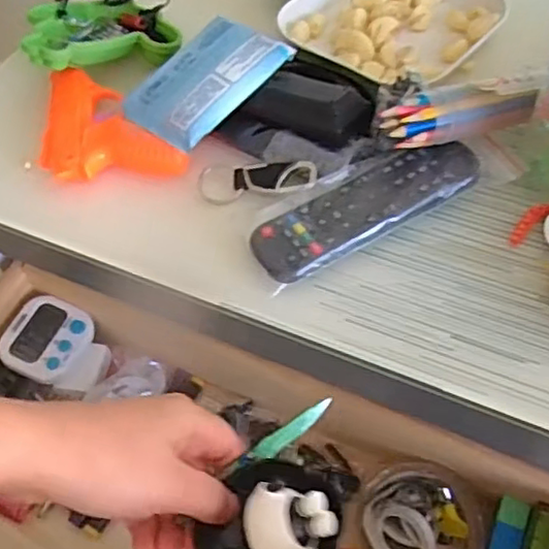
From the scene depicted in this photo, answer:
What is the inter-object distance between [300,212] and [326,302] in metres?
0.06

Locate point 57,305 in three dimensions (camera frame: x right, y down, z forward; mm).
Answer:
(-188, 27, 573)

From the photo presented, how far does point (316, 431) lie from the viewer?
1.806 ft

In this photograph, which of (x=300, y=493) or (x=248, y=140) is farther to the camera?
(x=248, y=140)

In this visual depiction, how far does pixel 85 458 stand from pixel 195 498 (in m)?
0.06

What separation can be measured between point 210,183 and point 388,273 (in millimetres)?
133

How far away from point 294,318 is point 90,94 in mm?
226

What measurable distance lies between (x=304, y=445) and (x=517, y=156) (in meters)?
0.28

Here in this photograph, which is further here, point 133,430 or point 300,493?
point 300,493

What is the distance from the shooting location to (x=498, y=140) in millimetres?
427

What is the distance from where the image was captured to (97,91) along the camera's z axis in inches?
18.82

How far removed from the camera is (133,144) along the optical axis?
439mm

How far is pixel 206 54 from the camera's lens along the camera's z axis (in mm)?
454

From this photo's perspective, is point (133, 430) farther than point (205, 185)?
No

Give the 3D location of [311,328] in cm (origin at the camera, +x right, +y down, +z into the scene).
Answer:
(2.1, 3.2, 38.5)

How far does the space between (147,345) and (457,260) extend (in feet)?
1.00

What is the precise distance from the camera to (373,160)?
424mm

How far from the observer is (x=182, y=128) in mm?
426

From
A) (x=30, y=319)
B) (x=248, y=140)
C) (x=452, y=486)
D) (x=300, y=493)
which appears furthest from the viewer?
(x=30, y=319)

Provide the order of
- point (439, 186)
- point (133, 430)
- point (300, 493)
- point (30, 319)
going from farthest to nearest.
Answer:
point (30, 319) → point (439, 186) → point (300, 493) → point (133, 430)

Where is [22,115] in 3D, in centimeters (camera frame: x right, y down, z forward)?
(-17.9, -11.3, 47.1)

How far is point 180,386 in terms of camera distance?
57.6cm

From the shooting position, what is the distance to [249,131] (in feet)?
1.47
